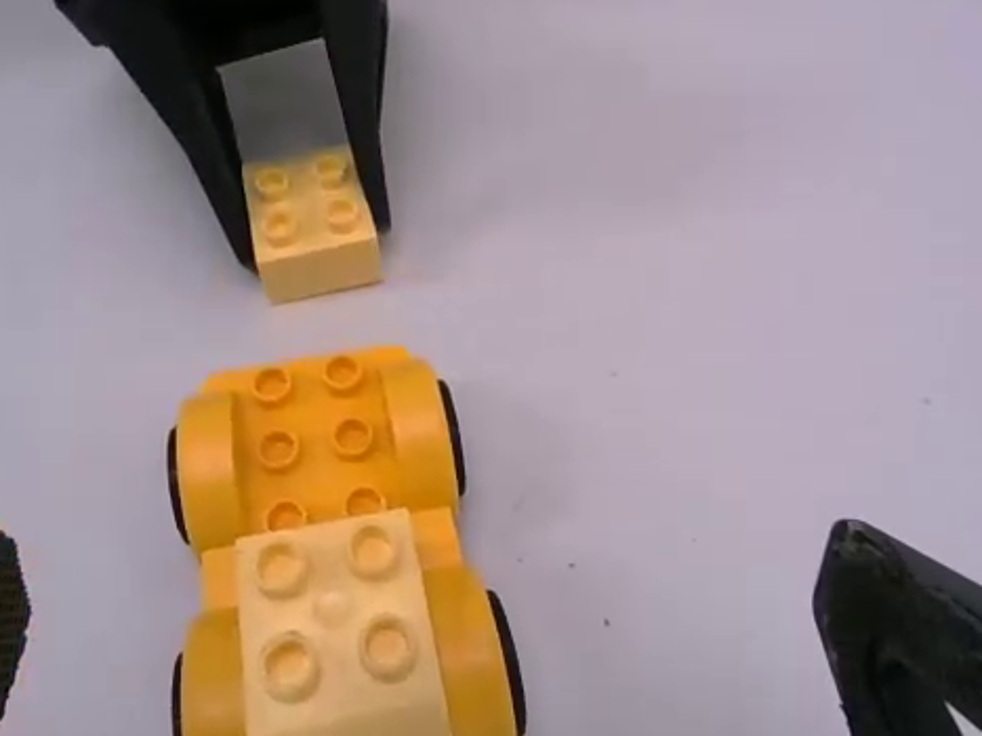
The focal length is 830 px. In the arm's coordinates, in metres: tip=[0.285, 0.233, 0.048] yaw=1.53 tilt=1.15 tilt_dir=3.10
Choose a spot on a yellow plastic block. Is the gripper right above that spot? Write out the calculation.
Yellow plastic block: at (314, 234)
Where the gripper would land: (420, 680)
Error right in the picture ≈ -0.028 m
Error up in the picture ≈ 0.112 m
Picture right, in the arm's axes = (cos(yaw), sin(yaw)) = (cos(1.53), sin(1.53)) = (0.041, 0.999)
Picture up, in the arm's axes = (-sin(yaw), cos(yaw)) = (-0.999, 0.041)
Move = error right · picture right + error up · picture up = -0.028 · (0.041, 0.999) + 0.112 · (-0.999, 0.041) = (-0.113, -0.023) m
Target = tip + move = (0.285, 0.233) + (-0.113, -0.023) = (0.172, 0.210) m
Distance to move = √((-0.113)² + (-0.023)²) = 0.115 m
Lined up (within 0.02 m)? 0.115 ≥ 0.02, so no
